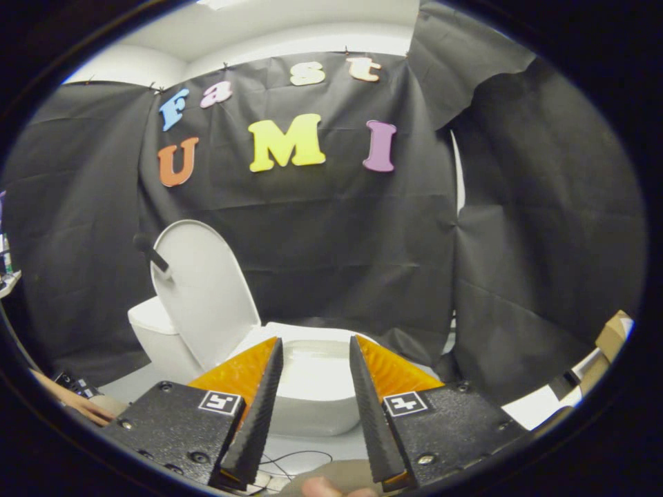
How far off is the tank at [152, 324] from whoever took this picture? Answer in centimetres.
Looks like 36.1 centimetres.
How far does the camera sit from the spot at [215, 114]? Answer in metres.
Depth: 0.966 metres.
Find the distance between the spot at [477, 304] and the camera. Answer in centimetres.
Close to 78.4 centimetres.
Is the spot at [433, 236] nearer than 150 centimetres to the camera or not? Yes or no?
yes
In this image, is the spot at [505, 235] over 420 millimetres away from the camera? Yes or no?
yes
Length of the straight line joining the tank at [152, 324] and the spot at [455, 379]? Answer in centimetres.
They're about 123.2 centimetres apart.
